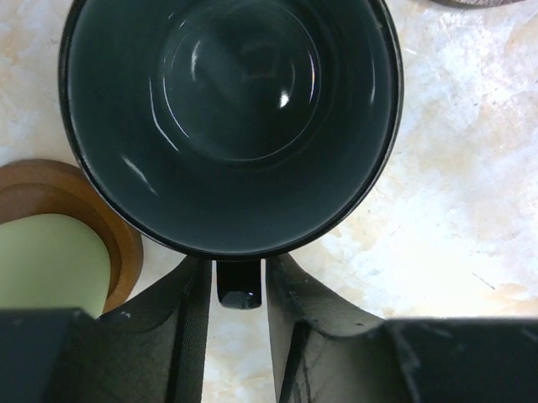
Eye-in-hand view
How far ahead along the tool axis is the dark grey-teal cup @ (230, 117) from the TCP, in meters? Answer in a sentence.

Moving straight along its axis, the tool tip reaches the level of the dark grey-teal cup @ (230, 117) after 0.028 m.

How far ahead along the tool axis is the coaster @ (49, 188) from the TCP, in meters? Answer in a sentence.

Moving straight along its axis, the tool tip reaches the level of the coaster @ (49, 188) after 0.054 m.

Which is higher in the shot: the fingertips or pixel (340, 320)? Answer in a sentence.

In the shot, the fingertips appear higher than pixel (340, 320).

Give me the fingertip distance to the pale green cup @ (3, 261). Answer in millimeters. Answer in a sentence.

The separation between the fingertips and the pale green cup @ (3, 261) measures 95 mm.

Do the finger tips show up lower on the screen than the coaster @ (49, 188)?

Yep.

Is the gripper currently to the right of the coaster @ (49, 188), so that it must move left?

Yep

